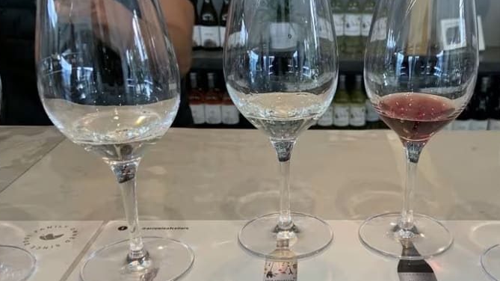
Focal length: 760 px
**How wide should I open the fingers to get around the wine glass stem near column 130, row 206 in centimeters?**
About 0.8 cm

